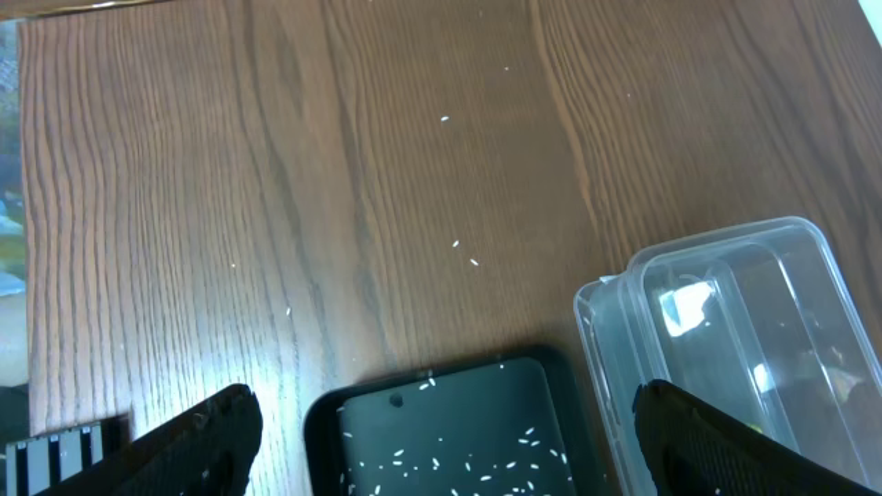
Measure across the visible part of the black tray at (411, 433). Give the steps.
Physical size ≈ 20.8 cm
Edges: (305, 421), (586, 421)
Size in pixels = 586 - 305 = 281 px
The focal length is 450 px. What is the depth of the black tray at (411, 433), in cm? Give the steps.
Depth = focal length × physical size / size in pixels = 450 × 20.8 / 281 = 33.3 cm
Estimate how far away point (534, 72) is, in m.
0.402
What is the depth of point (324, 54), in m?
0.391
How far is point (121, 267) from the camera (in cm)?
33.8
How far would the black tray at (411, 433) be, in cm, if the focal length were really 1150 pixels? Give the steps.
Depth = focal length × physical size / size in pixels = 1150 × 20.8 / 281 = 85.1 cm
